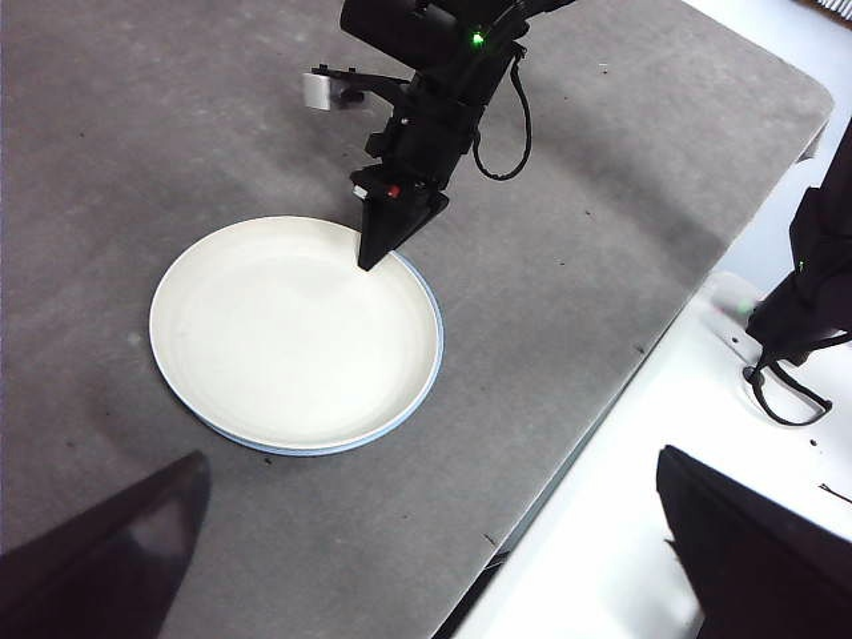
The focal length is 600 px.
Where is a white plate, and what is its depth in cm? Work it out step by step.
Position in the image: (302, 353)
Endpoints: (166, 271), (422, 399)
Size in pixels = sqrt((422 - 166)^2 + (399 - 271)^2) = 286 px
Physical size ≈ 20.9 cm
Distance = focal length * physical size / size in pixels = 600 * 20.9 / 286 = 43.8 cm
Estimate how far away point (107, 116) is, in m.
0.560
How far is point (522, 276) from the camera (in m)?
0.549
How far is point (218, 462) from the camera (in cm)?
40.4
